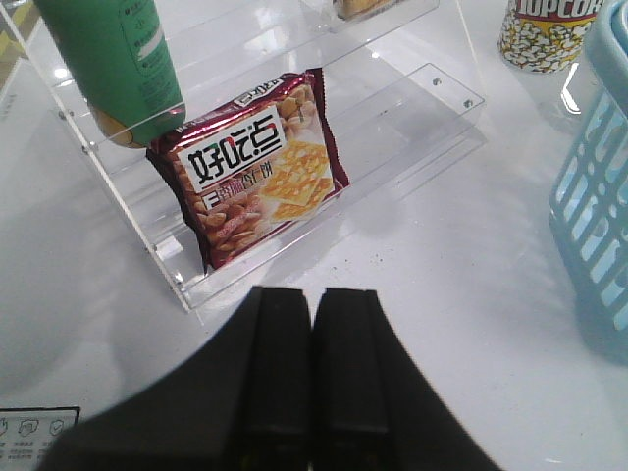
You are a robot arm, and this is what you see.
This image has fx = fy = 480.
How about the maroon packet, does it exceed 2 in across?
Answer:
Yes
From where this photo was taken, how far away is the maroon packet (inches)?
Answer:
Approximately 14.8 in
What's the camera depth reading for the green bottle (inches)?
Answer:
Approximately 11.9 in
